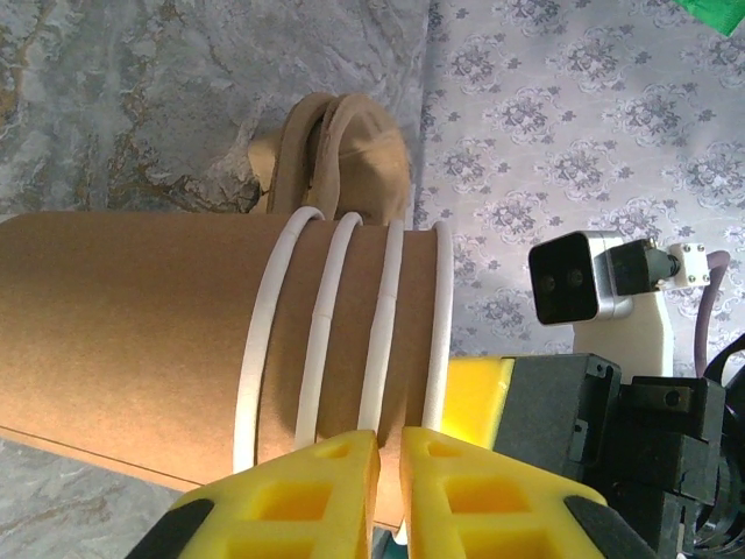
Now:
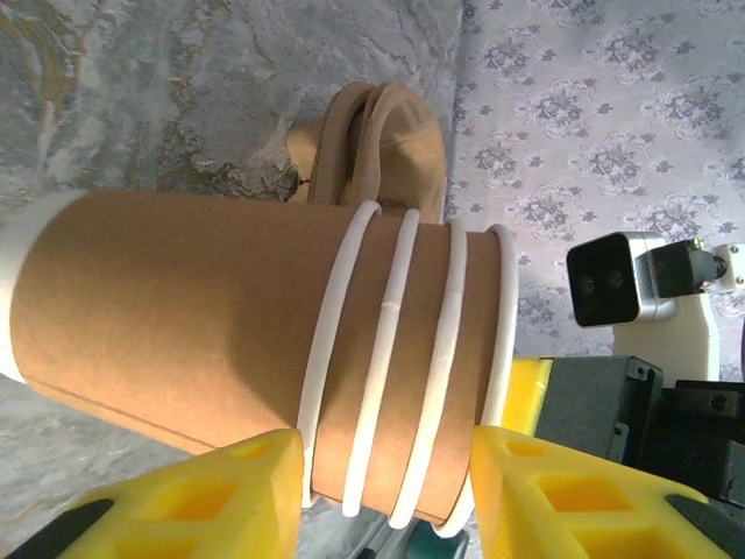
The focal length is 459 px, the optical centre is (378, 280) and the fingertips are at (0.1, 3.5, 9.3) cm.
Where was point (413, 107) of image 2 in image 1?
[374, 118]
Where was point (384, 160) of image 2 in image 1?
[347, 169]
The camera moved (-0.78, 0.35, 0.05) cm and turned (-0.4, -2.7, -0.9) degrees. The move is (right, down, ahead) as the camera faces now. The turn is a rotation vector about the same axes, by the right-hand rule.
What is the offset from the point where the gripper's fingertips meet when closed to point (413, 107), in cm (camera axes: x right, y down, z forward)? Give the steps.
In image 1: (374, 118)
Lens distortion: small
Without the rotation = (374, 118) rotated by (0.4, 2.7, 0.9) degrees = (398, 114)
Shift in x = 398 − 413 = -15 px
Pixels from centre = 398 − 378 = 20 px
Depth = (focal length × move right − pixels from centre × move ahead) ÷ shift = (459 × (-0.78) − 20 × 0.05) ÷ (-15) = (-358.02 − 1) ÷ (-15) = -359.02 ÷ (-15) = 23.9 cm
Right of the camera = (x − centre x) × depth ÷ focal length = (413 − 378) × 23.9 ÷ 459 = 1.8 cm
Down from the camera = (y − centre y) × depth ÷ focal length = (107 − 280) × 23.9 ÷ 459 = -9.0 cm
From the fingertips = (right, down, depth) − fingertips = (1.8, -9.0, 23.9) − (0.1, 3.5, 9.3) = (1.7, -12.5, 14.6) cm
Between the fingers? no
